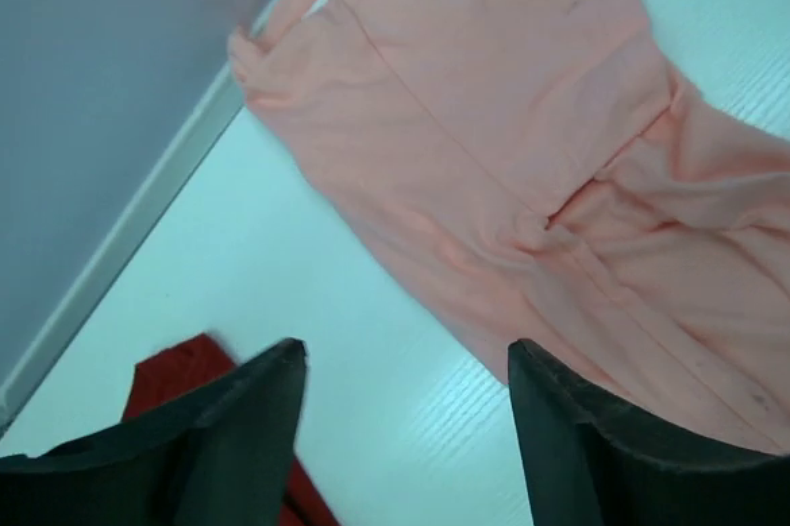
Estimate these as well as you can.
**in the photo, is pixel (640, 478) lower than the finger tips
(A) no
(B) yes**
(B)

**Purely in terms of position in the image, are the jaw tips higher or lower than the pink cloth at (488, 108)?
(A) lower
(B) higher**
(A)

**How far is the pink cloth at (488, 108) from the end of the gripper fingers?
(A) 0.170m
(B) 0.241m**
(B)

